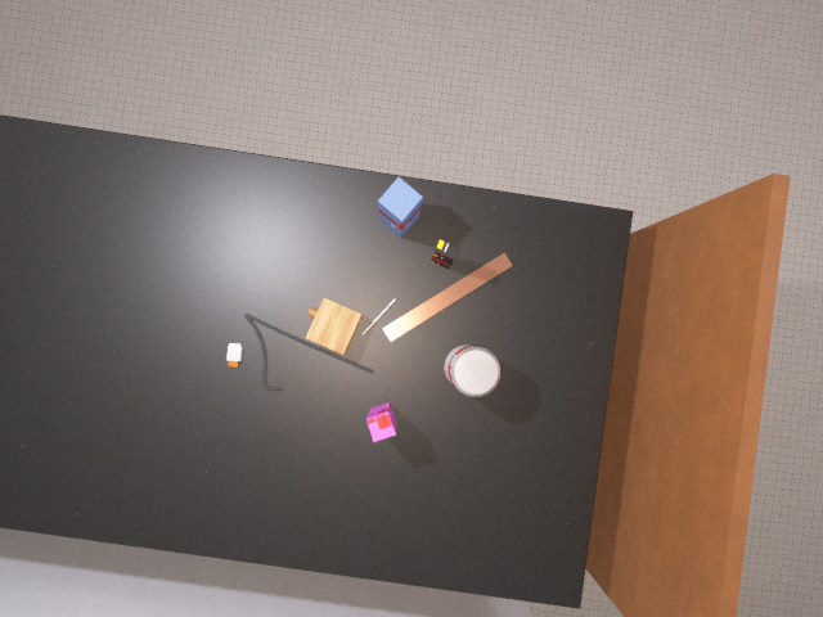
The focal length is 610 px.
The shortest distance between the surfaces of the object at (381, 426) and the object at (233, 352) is 20.8 cm.
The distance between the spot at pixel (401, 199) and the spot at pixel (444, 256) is 9.7 cm.
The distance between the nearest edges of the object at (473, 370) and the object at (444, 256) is 11.8 cm.
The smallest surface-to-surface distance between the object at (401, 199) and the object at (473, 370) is 18.6 cm.
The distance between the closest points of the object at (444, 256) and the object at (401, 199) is 5.1 cm.
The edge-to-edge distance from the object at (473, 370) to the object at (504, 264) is 6.0 cm.
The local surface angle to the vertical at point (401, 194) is 90°.
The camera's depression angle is 87°.
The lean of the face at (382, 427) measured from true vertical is 90°.
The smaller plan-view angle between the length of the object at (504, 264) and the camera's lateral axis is 32°.
